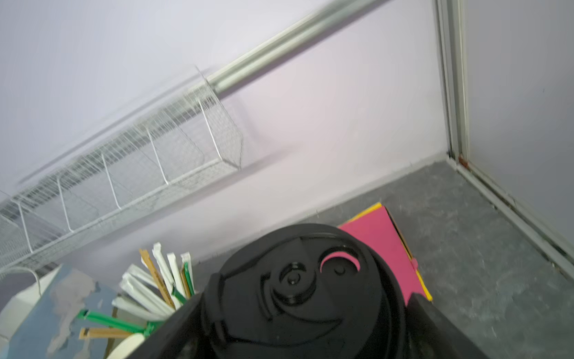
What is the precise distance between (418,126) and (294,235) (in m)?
0.559

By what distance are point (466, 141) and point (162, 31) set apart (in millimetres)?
679

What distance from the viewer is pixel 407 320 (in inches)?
3.47

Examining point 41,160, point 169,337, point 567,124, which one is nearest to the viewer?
point 169,337

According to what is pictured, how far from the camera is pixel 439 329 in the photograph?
0.228 ft

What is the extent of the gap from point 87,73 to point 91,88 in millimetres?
28

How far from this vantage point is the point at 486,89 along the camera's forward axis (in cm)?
39.0

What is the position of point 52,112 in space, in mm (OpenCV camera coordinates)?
(-478, -128, 518)

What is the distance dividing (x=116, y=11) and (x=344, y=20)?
40.3cm

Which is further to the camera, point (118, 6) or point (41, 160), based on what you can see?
point (41, 160)

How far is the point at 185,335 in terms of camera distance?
8.2cm

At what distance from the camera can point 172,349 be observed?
0.246 feet

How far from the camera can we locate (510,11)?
29.1 centimetres

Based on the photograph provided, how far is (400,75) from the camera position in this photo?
0.476m

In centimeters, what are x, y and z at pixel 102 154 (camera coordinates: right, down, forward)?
(-39.3, -5.1, 53.5)

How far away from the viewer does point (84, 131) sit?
54.1 centimetres

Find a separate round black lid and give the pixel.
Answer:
(295, 286)

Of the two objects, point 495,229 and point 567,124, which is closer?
point 567,124
